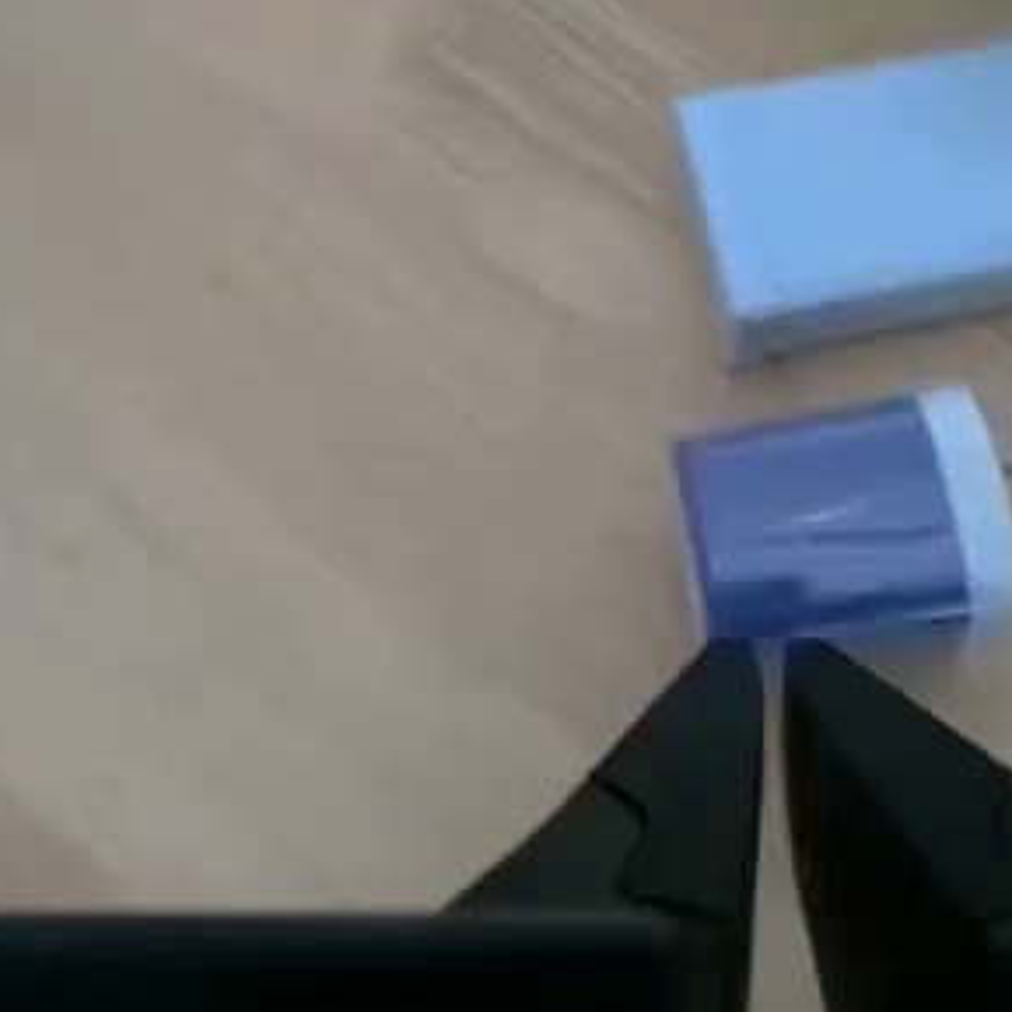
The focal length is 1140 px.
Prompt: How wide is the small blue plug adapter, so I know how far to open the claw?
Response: 25 mm

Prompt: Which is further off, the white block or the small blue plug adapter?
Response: the white block

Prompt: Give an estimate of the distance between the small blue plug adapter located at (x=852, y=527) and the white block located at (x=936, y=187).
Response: 53 mm

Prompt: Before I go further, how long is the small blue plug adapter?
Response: 35 mm

